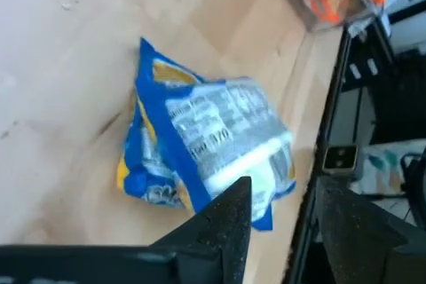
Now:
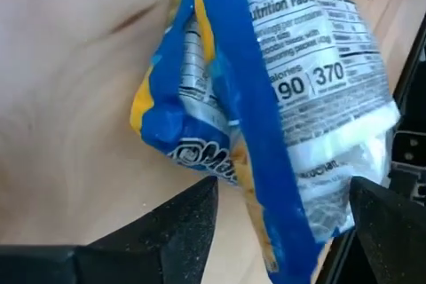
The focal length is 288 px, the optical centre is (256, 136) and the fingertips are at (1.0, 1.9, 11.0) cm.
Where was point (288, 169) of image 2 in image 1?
[206, 192]
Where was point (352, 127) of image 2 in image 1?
[240, 161]
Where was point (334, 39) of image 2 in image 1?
[219, 117]
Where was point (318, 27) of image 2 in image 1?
[209, 112]
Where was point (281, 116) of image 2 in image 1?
[197, 164]
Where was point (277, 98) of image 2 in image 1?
[193, 155]
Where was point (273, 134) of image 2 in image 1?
[195, 175]
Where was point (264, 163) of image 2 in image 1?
[194, 192]
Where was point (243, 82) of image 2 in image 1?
[173, 152]
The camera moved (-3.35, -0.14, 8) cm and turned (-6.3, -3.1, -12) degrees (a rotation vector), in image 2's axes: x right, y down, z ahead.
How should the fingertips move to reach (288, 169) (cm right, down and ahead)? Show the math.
In image 1: (206, 192)
Lens distortion: small
Corrected for the turn = (206, 192) rotated by (6.3, 3.1, 12) degrees = (215, 150)
Parallax in x = 215 − 288 = -73 px
Pixels from centre = 215 − 256 = -41 px
Depth = (focal length × move right − pixels from centre × move ahead) ÷ parallax = (288 × (-3.35) − (-41) × 8) ÷ (-73) = (-964.8 − (-328)) ÷ (-73) = -636.8 ÷ (-73) = 8.7 cm
Right of the camera = (x − centre x) × depth ÷ focal length = (288 − 256) × 8.7 ÷ 288 = 1.0 cm
Down from the camera = (y − centre y) × depth ÷ focal length = (169 − 136) × 8.7 ÷ 288 = 1.0 cm
From the fingertips = (right, down, depth) − fingertips = (1.0, 1.0, 8.7) − (1.0, 1.9, 11.0) = (0.0, -0.9, -2.3) cm
Would closing now pinch that exact spot? maybe
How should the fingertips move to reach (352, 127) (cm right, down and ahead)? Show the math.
In image 1: (240, 161)
Lens distortion: small
Corrected for the turn = (240, 161) rotated by (6.3, 3.1, 12) degrees = (254, 127)
Parallax in x = 254 − 352 = -98 px
Pixels from centre = 254 − 256 = -2 px
Depth = (focal length × move right − pixels from centre × move ahead) ÷ parallax = (288 × (-3.35) − (-2) × 8) ÷ (-98) = (-964.8 − (-16)) ÷ (-98) = -948.8 ÷ (-98) = 9.7 cm
Right of the camera = (x − centre x) × depth ÷ focal length = (352 − 256) × 9.7 ÷ 288 = 3.2 cm
Down from the camera = (y − centre y) × depth ÷ focal length = (127 − 136) × 9.7 ÷ 288 = -0.3 cm
From the fingertips = (right, down, depth) − fingertips = (3.2, -0.3, 9.7) − (1.0, 1.9, 11.0) = (2.2, -2.2, -1.3) cm
Would closing now pinch that exact spot? no
